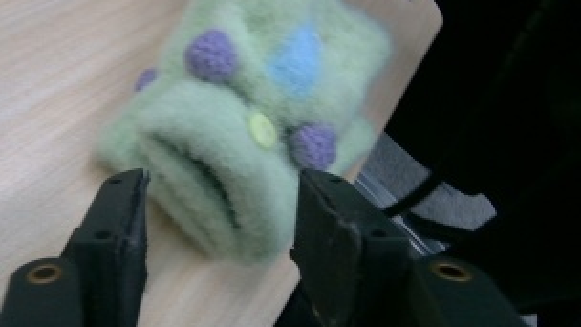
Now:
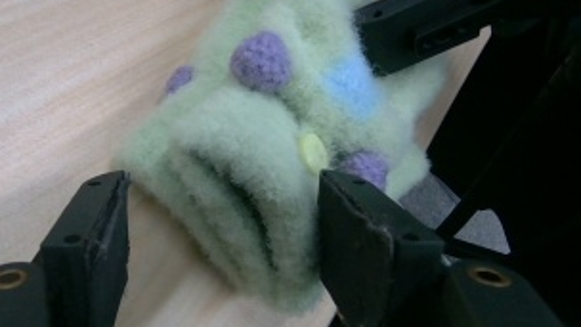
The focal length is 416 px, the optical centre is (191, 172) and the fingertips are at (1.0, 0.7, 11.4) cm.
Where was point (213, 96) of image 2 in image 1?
[171, 89]
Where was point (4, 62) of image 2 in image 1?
out of view
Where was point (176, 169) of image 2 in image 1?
[144, 153]
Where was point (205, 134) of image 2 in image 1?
[163, 118]
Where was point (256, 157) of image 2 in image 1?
[208, 133]
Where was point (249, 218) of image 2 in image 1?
[211, 188]
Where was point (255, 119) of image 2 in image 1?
[207, 104]
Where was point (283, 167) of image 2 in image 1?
[233, 139]
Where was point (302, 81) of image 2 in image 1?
[247, 69]
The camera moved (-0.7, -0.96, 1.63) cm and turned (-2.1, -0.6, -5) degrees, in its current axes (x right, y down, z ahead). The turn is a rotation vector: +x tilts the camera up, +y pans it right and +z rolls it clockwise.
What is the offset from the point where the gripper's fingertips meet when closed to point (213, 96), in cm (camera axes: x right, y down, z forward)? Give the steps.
Match in image 1: (171, 89)
Lens distortion: small
Without the rotation = (171, 89) rotated by (2.1, 0.6, 5) degrees = (183, 72)
Shift in x = 183 − 213 = -30 px
Pixels from centre = 183 − 191 = -8 px
Depth = (focal length × move right − pixels from centre × move ahead) ÷ shift = (416 × (-0.7) − (-8) × 1.63) ÷ (-30) = (-291.2 − (-13.04)) ÷ (-30) = -278.16 ÷ (-30) = 9.3 cm
Right of the camera = (x − centre x) × depth ÷ focal length = (213 − 191) × 9.3 ÷ 416 = 0.5 cm
Down from the camera = (y − centre y) × depth ÷ focal length = (96 − 172) × 9.3 ÷ 416 = -1.7 cm
From the fingertips = (right, down, depth) − fingertips = (0.5, -1.7, 9.3) − (1.0, 0.7, 11.4) = (-0.5, -2.4, -2.1) cm
Would the fingertips close on that exact spot? no
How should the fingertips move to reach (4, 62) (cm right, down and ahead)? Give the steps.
Match in image 1: out of view, so can't triangulate
Depth ≈ 11.6 cm
Right of the camera = (x − centre x) × depth ÷ focal length = (4 − 191) × 11.6 ÷ 416 = -5.2 cm
Down from the camera = (y − centre y) × depth ÷ focal length = (62 − 172) × 11.6 ÷ 416 = -3.1 cm
From the fingertips = (right, down, depth) − fingertips = (-5.2, -3.1, 11.6) − (1.0, 0.7, 11.4) = (-6.2, -3.8, 0.2) cm
Would the fingertips close on that exact spot? no
